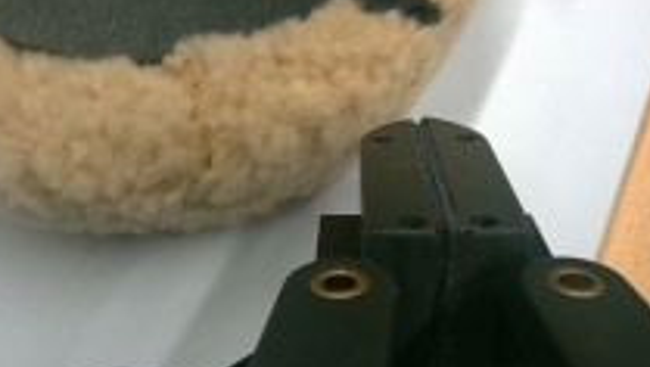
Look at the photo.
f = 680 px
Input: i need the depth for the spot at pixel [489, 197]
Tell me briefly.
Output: 80 millimetres.
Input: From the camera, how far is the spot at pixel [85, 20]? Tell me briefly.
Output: The spot at pixel [85, 20] sits about 107 millimetres away.
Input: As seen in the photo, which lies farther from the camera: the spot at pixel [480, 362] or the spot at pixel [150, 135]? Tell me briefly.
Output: The spot at pixel [150, 135] is farther.
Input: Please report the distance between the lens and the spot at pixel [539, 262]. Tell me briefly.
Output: Maybe 73 millimetres.
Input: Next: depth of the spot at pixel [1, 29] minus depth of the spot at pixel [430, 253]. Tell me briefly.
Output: Close to 31 millimetres.
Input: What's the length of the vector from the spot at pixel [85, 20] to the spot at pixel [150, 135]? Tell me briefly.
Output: I get 21 millimetres.
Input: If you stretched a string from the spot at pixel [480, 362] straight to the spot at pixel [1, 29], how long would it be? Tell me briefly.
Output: I'd say 84 millimetres.
